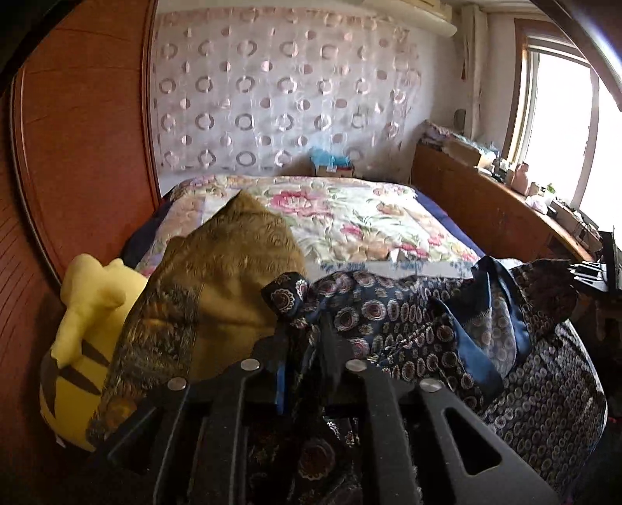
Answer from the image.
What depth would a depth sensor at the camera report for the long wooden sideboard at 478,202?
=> approximately 1.308 meters
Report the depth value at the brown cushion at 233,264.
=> approximately 0.217 meters
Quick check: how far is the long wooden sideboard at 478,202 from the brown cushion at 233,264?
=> approximately 1.721 meters
